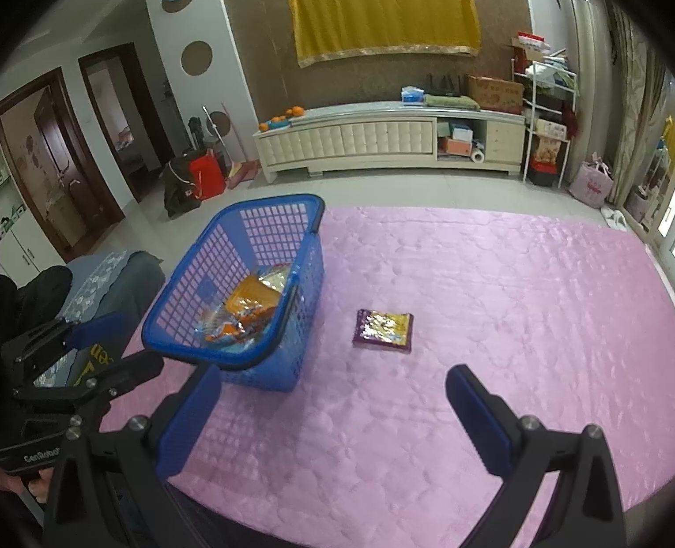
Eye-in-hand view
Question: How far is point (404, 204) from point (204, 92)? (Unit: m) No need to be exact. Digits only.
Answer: 1.6

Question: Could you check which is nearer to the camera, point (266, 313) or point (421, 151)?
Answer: point (266, 313)

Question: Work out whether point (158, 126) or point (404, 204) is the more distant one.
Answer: point (158, 126)

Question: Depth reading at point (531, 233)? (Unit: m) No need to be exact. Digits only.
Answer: 0.4

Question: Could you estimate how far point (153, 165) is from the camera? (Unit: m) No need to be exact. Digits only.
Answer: 2.4

